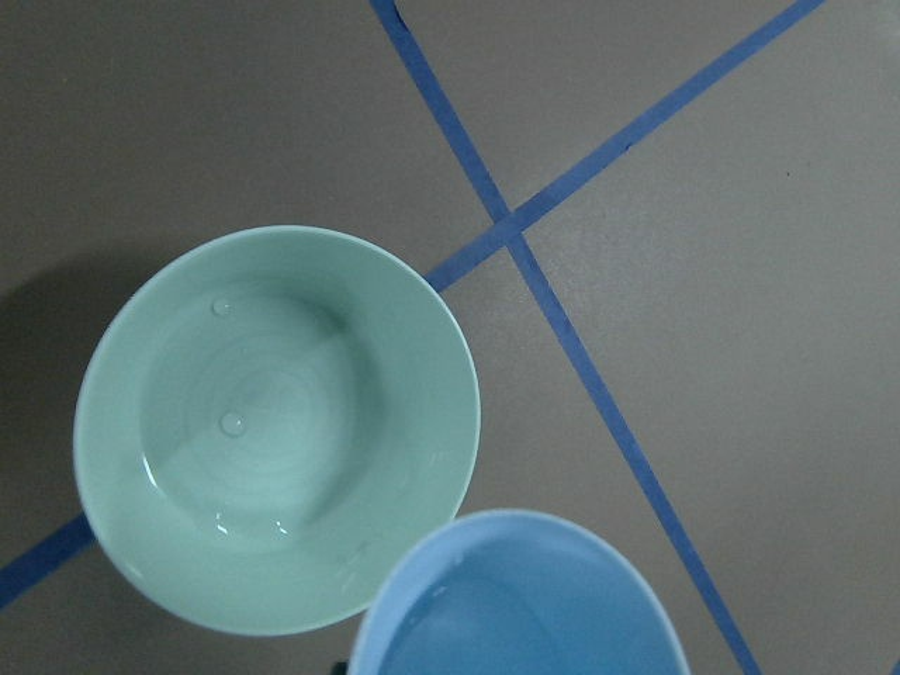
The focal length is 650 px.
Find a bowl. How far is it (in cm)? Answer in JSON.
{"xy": [279, 414], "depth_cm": 23.2}
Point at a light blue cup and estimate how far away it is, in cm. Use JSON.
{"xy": [508, 591], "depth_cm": 17.3}
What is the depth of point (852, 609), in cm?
39.3
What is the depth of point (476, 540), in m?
0.166
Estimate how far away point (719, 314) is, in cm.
34.2
